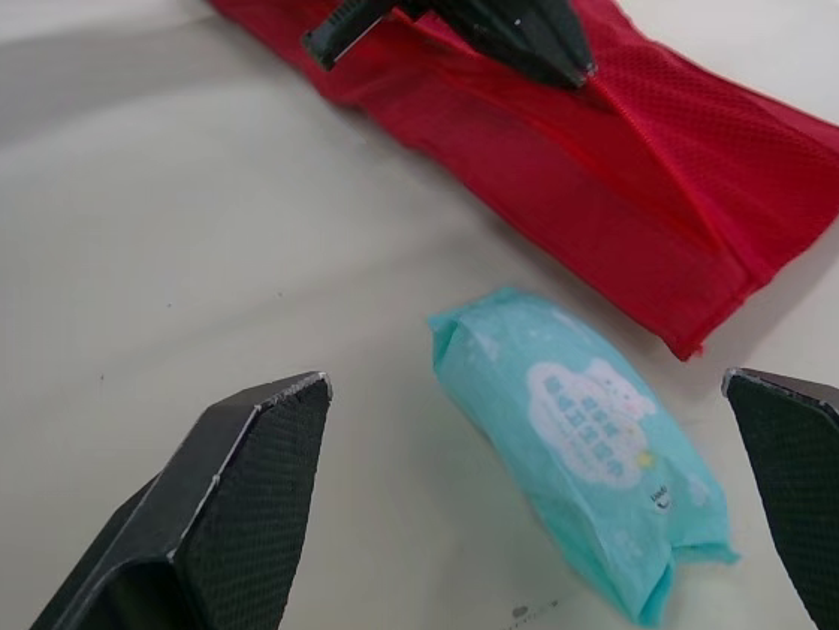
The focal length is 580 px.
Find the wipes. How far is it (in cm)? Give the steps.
Location: (585, 433)
Endpoints: (482, 298), (677, 567)
Size in pixels = √((677 − 482)² + (567 − 298)²) = 332 px
True size ≈ 9.2 cm
Distance from the camera = focal length × true size / size in pixels = 580 × 9.2 / 332 = 16.1 cm
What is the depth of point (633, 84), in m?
0.25
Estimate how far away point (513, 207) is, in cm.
21.6
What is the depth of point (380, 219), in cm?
21.6
